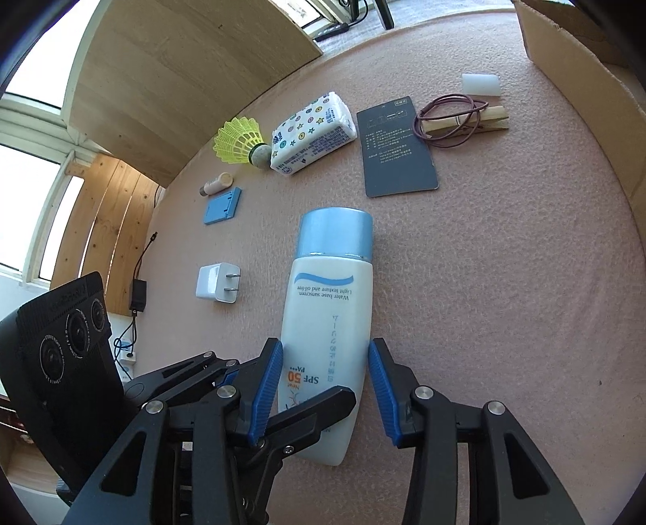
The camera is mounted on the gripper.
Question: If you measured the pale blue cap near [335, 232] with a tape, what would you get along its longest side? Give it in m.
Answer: 0.039

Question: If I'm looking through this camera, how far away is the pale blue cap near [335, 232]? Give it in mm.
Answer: 123

